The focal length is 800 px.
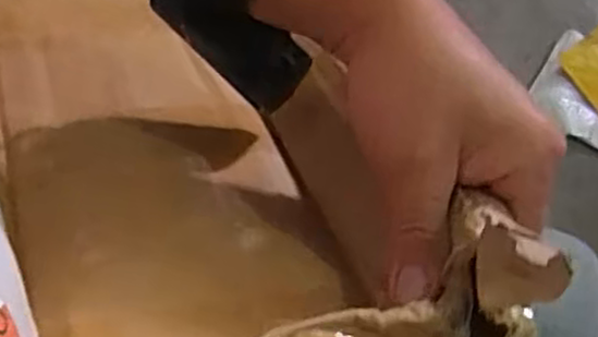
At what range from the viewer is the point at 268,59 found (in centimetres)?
35.2

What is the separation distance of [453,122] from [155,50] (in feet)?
0.719

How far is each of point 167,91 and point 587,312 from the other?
0.822 ft

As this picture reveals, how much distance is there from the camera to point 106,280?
0.285 m

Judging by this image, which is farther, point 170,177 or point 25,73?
point 25,73

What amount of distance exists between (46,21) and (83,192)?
16.8 cm

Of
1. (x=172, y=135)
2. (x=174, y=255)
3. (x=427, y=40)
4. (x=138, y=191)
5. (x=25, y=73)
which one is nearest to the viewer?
(x=427, y=40)

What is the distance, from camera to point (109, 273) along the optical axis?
0.288m

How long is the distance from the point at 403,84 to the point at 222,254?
0.093 meters

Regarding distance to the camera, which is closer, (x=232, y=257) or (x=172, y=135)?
(x=232, y=257)

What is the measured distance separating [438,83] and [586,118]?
0.852 m

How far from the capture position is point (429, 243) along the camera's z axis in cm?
27.8

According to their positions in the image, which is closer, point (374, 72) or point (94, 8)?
point (374, 72)

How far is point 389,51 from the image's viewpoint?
27.0 cm

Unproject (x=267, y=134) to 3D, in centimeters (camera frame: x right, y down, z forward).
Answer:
(-1.5, -1.6, 37.7)

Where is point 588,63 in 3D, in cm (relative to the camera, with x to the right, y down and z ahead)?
(40.4, -14.6, 109.1)

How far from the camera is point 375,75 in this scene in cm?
27.5

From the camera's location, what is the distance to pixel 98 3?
480 millimetres

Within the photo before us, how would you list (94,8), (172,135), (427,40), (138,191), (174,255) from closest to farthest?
(427,40) → (174,255) → (138,191) → (172,135) → (94,8)

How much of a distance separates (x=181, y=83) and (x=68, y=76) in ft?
0.185

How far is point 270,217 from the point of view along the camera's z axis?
325 mm

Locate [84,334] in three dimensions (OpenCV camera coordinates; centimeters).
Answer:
(-6.9, 5.4, 26.2)

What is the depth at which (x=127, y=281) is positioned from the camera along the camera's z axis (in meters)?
0.284
